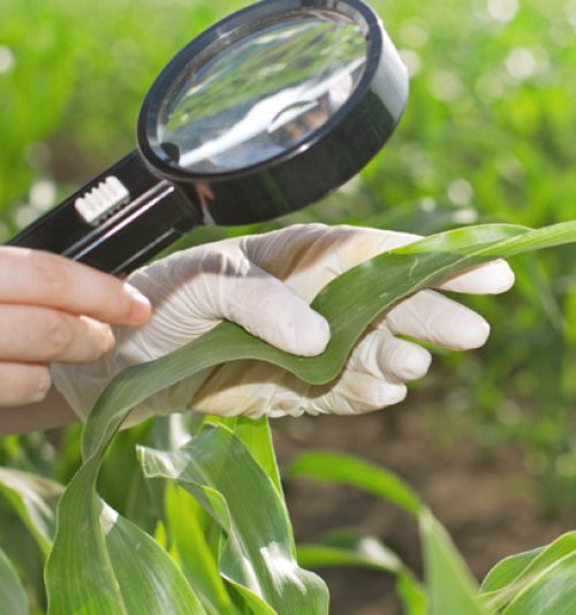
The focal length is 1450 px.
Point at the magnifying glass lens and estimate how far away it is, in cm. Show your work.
Pixel: (260, 91)
Opposite edges: (157, 153), (362, 31)
Apparent span = √((362 - 157)² + (153 - 31)²) = 239 px
Real span ≈ 8.5 cm
Distance from the camera = focal length · real span / apparent span = 1450 · 8.5 / 239 = 51.6 cm
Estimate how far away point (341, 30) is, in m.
0.508
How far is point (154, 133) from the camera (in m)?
0.499
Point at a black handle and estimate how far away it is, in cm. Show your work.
Pixel: (114, 219)
Opposite edges: (10, 244), (188, 200)
Apparent span = √((188 - 10)² + (244 - 200)²) = 183 px
Real span ≈ 6.3 cm
Distance from the camera = focal length · real span / apparent span = 1450 · 6.3 / 183 = 49.9 cm
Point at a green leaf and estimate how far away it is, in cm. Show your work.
Pixel: (356, 477)
Opposite edges: (296, 457), (419, 500)
Apparent span = √((419 - 296)² + (500 - 457)²) = 130 px
Real span ≈ 6.9 cm
Distance from the camera = focal length · real span / apparent span = 1450 · 6.9 / 130 = 77.0 cm
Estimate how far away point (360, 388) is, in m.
0.545
